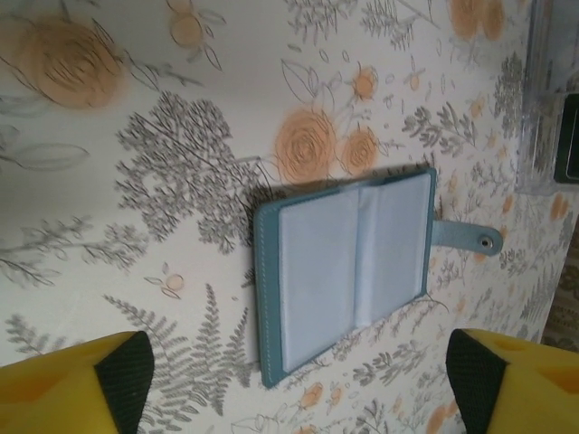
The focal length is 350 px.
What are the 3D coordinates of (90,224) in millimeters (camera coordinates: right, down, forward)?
(-74, 3, 128)

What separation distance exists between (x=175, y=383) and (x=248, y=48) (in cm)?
15.6

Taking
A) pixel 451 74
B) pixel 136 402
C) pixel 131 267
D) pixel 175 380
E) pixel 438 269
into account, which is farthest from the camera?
pixel 438 269

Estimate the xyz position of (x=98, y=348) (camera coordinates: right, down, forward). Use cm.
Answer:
(-4.4, 3.0, 7.9)

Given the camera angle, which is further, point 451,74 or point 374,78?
point 451,74

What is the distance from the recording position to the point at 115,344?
8.1cm

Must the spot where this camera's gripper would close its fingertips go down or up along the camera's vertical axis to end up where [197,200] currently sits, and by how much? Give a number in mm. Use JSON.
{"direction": "up", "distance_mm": 42}

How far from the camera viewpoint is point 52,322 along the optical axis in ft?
0.417

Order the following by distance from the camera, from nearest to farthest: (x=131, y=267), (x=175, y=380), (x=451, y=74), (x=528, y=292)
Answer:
(x=131, y=267) → (x=175, y=380) → (x=451, y=74) → (x=528, y=292)

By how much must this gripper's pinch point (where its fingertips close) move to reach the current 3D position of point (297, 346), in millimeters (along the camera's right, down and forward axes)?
(1, 39, 106)

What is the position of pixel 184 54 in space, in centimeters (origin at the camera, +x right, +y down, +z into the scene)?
(-4.2, -6.3, 13.5)

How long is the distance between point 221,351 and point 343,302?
0.079 m

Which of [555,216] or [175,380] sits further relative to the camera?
[555,216]

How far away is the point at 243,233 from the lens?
0.559 feet

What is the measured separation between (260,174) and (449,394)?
364mm

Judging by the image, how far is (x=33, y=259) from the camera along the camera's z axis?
0.119 meters

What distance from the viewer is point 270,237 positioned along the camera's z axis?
169 millimetres

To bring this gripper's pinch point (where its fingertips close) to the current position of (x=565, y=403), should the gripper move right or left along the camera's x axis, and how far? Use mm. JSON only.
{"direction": "right", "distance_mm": 42}

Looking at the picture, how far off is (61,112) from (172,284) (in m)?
0.078

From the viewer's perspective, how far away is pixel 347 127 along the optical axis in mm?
198

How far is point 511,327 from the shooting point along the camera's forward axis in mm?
479

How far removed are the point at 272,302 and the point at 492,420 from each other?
0.394 feet

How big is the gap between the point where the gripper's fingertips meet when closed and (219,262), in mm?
81

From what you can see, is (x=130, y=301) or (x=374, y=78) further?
(x=374, y=78)

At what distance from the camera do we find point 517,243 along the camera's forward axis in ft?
1.367

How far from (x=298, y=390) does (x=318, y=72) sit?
0.189 m

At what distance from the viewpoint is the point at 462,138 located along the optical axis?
0.281 metres
